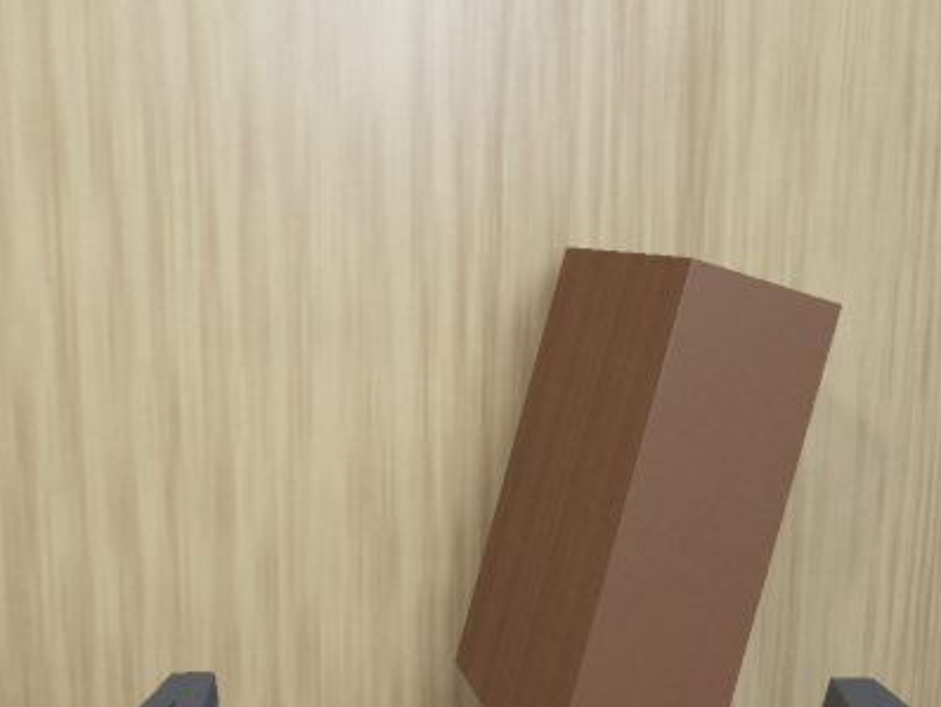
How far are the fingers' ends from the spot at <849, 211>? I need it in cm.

30.4

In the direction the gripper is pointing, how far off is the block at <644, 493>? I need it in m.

0.119

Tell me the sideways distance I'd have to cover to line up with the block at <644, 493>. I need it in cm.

right 5.1

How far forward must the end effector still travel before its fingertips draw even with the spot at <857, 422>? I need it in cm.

22.9

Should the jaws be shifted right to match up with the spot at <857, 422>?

Yes

